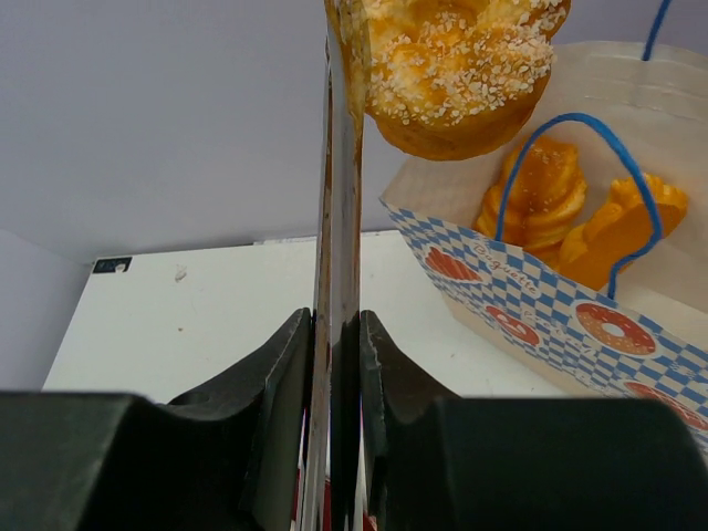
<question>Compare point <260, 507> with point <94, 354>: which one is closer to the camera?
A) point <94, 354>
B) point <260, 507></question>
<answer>B)</answer>
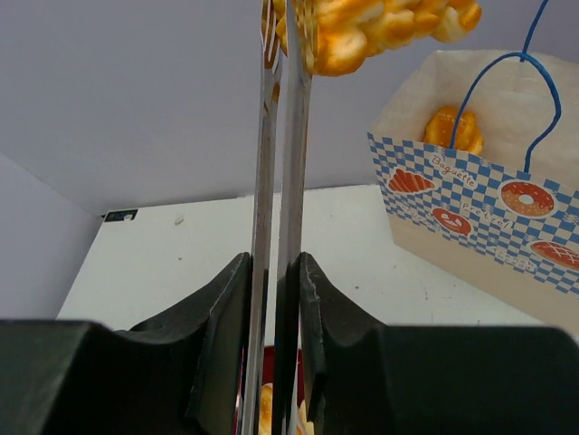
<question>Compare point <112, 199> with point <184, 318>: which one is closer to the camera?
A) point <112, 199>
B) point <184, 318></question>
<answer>B)</answer>
